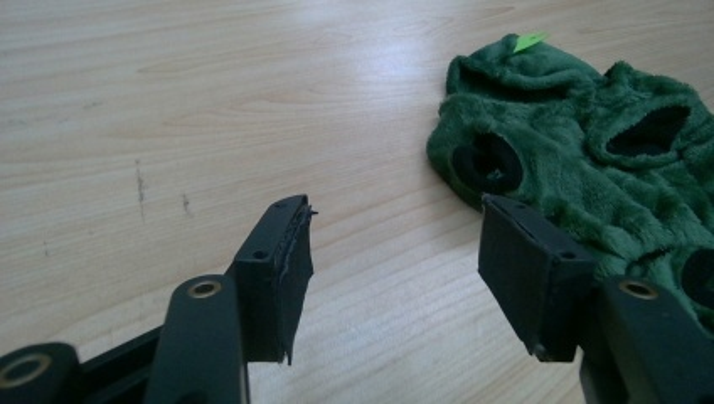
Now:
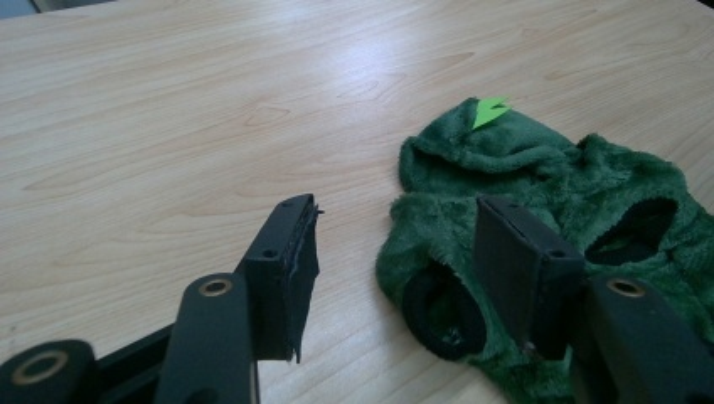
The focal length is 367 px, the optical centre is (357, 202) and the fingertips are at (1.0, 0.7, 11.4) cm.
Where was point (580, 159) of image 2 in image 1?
[606, 84]
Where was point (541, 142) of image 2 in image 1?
[573, 66]
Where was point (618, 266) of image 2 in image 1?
[634, 157]
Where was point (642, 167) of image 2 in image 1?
[661, 89]
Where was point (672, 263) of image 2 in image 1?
[682, 160]
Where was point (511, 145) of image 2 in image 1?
[546, 67]
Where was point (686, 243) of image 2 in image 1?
[695, 141]
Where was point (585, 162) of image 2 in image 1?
[610, 83]
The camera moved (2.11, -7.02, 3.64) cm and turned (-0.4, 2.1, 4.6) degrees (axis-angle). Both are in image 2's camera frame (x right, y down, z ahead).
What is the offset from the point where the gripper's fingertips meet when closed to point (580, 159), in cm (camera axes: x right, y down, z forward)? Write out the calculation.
Same point in image 1: (606, 84)
Lens distortion: small
With the camera's turn undone = (606, 84) rotated by (0.4, -2.1, -4.6) degrees = (577, 65)
Parallax in y = 65 - 159 = -94 px
Pixels from centre = 65 - 202 = -137 px
Depth = (focal length * move down - pixels from centre * move ahead) / parallax = (367 * (-7.02) - (-137) * 3.64) / (-94) = (-2576.34 - (-498.68)) / (-94) = -2077.66 / (-94) = 22.1 cm
Right of the camera ≈ 13.6 cm
Down from the camera ≈ -2.6 cm
From the fingertips = (right, down, depth) - fingertips = (13.6, -2.6, 22.1) - (1.0, 0.7, 11.4) = (12.6, -3.3, 10.7) cm
Between the fingers? no
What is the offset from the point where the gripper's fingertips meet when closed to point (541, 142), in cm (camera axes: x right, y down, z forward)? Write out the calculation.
Same point in image 1: (573, 66)
Lens distortion: small
With the camera's turn undone = (573, 66) rotated by (0.4, -2.1, -4.6) degrees = (544, 50)
Parallax in y = 50 - 142 = -92 px
Pixels from centre = 50 - 202 = -152 px
Depth = (focal length * move down - pixels from centre * move ahead) / parallax = (367 * (-7.02) - (-152) * 3.64) / (-92) = (-2576.34 - (-553.28)) / (-92) = -2023.06 / (-92) = 22.0 cm
Right of the camera = (x - centre x) * depth / focal length = (541 - 357) * 22.0 / 367 = 11.0 cm
Down from the camera = (y - centre y) * depth / focal length = (142 - 202) * 22.0 / 367 = -3.6 cm
From the fingertips = (right, down, depth) - fingertips = (11.0, -3.6, 22.0) - (1.0, 0.7, 11.4) = (10.0, -4.3, 10.6) cm
Between the fingers? no
